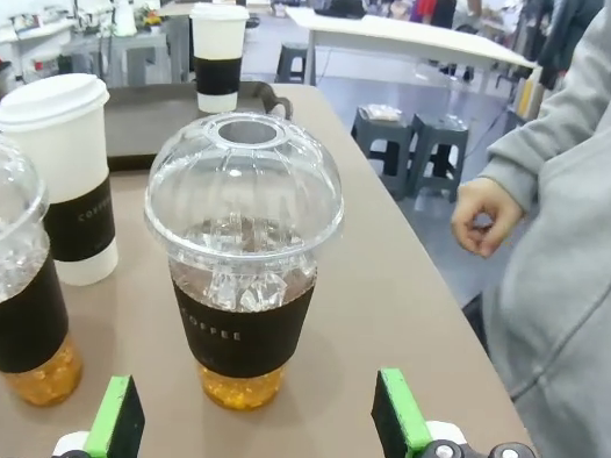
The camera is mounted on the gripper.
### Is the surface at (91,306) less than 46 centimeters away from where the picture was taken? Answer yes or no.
yes

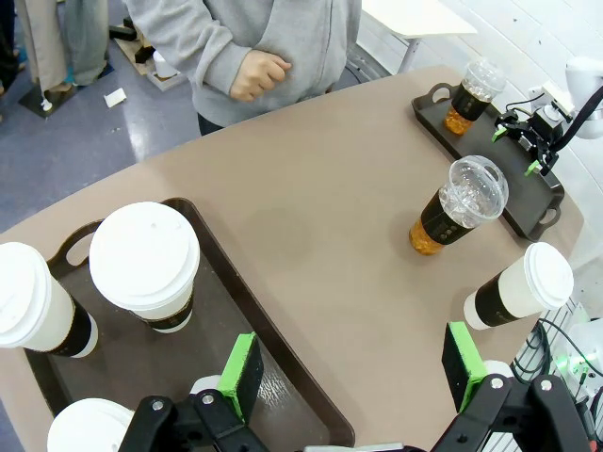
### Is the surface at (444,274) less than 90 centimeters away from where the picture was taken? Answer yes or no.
yes

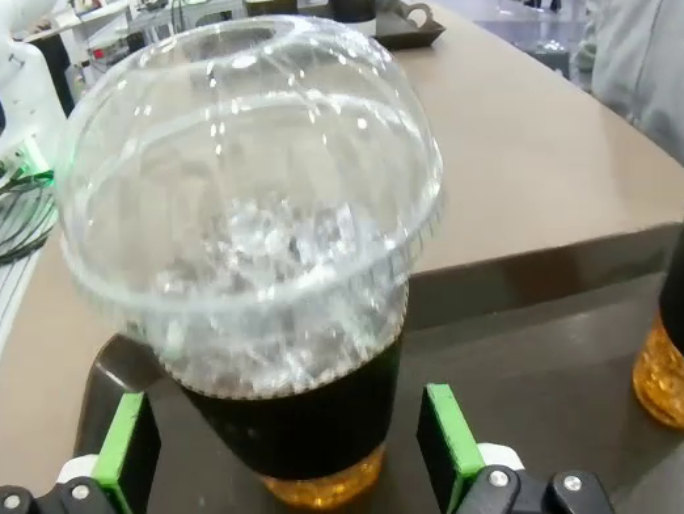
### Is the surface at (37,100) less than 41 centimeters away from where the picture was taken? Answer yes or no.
no

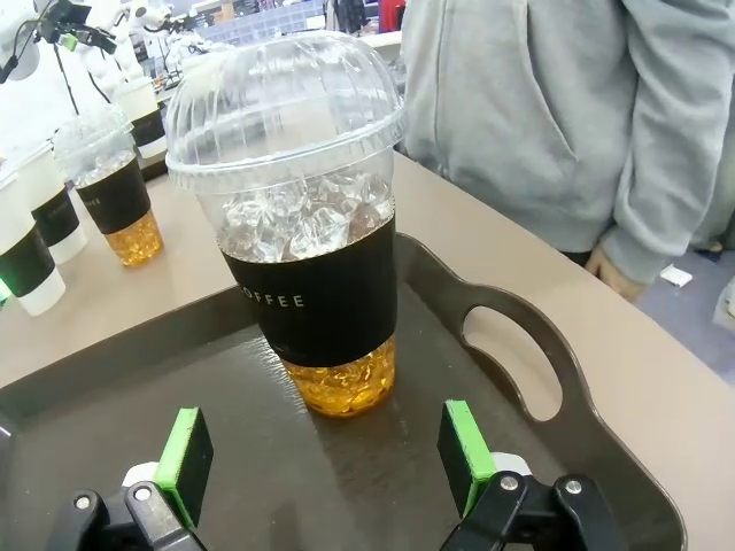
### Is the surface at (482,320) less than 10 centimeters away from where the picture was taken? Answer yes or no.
no

